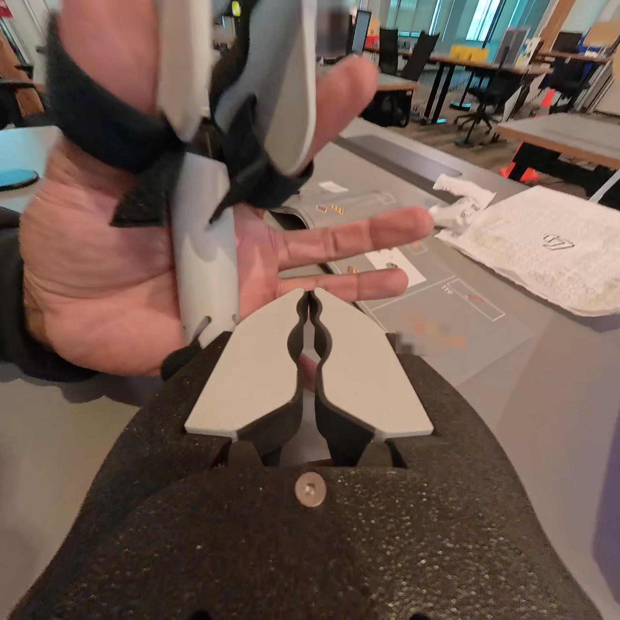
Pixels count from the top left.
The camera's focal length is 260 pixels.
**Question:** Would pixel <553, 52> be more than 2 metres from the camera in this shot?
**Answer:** yes

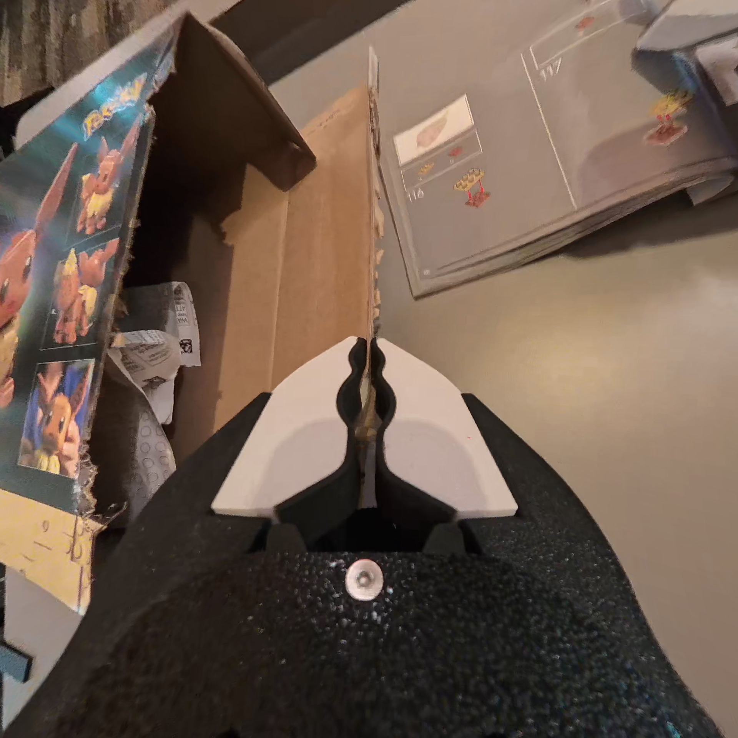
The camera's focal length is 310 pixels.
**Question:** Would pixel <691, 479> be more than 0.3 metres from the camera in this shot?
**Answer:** no

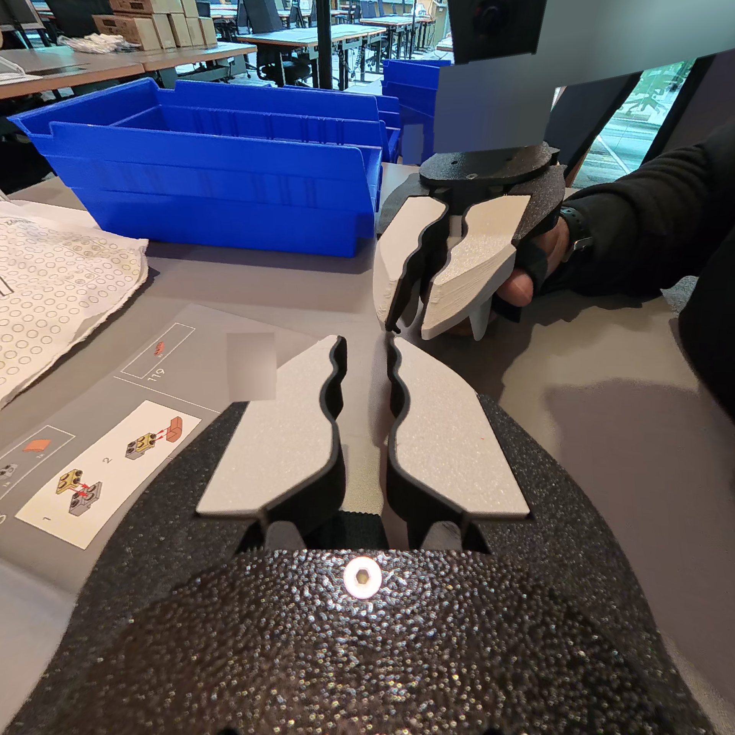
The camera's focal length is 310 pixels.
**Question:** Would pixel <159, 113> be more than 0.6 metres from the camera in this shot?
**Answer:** no

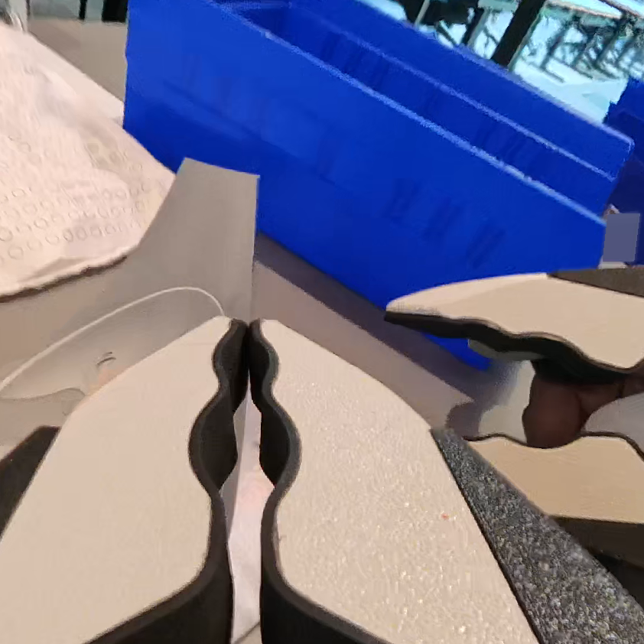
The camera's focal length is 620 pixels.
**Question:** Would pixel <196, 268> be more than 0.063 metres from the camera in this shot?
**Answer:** yes

